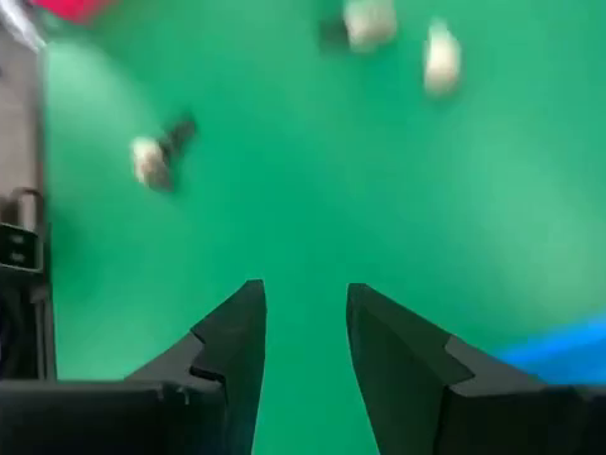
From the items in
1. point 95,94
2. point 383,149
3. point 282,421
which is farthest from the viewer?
point 95,94

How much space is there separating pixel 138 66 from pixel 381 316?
41.4 cm

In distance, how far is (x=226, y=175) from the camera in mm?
313

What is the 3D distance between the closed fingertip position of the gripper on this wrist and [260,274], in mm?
164

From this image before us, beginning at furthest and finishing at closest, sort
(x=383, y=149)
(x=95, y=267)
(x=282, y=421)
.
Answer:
(x=95, y=267)
(x=383, y=149)
(x=282, y=421)

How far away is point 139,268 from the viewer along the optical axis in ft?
1.046

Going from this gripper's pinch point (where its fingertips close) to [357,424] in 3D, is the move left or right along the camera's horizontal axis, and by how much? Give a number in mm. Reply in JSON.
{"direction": "right", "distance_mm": 26}

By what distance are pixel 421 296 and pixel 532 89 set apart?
0.132 metres

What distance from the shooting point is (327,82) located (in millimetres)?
302

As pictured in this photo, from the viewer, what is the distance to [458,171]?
0.783 feet

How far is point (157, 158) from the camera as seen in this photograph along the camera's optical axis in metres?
0.337

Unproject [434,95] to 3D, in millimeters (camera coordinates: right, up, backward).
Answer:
(82, 82, -262)

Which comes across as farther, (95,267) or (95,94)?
(95,94)

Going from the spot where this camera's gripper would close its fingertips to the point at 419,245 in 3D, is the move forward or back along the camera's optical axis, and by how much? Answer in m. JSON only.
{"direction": "forward", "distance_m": 0.123}

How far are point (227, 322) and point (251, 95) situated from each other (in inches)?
11.11

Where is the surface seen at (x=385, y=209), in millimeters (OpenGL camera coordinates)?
(49, 11, -249)

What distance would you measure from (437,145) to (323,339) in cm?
13.2

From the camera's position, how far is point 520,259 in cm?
21.0

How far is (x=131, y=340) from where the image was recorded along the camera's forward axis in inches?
11.62

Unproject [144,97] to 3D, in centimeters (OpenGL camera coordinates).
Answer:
(-15.4, 12.6, -38.6)

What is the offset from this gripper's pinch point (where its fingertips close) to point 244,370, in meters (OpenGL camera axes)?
(-0.012, -0.007, 0.037)

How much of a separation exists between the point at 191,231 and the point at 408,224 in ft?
0.529

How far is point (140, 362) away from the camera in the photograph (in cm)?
28.6

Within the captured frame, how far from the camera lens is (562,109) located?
22.7 cm

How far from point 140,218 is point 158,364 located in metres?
0.299

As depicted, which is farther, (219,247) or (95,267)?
(95,267)
